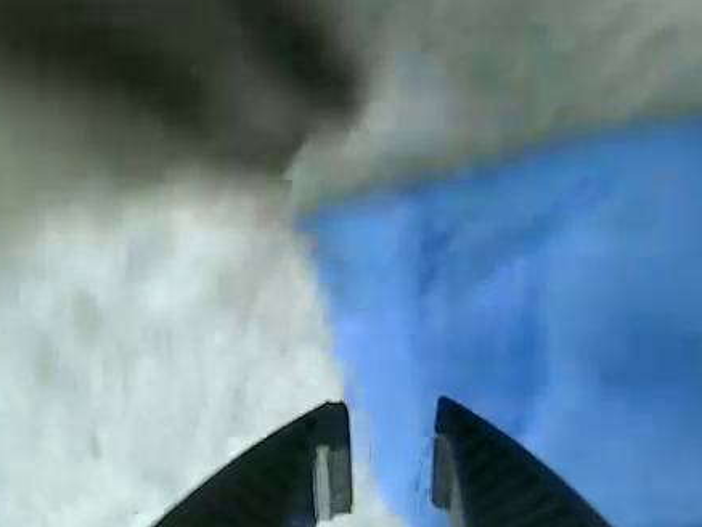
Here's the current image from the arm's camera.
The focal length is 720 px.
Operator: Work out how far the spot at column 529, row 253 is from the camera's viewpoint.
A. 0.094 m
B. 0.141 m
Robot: B. 0.141 m
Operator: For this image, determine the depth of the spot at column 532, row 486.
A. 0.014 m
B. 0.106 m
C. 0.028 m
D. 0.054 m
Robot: B. 0.106 m
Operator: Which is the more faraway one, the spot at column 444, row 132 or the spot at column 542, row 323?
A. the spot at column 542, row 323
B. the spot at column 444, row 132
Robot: A. the spot at column 542, row 323
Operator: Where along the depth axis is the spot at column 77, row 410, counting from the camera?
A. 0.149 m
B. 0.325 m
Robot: A. 0.149 m
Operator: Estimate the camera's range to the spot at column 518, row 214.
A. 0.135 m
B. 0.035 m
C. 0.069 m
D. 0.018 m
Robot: A. 0.135 m
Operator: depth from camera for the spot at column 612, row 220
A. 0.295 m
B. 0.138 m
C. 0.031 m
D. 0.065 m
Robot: B. 0.138 m
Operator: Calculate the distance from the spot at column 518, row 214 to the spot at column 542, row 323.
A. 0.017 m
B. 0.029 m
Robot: B. 0.029 m
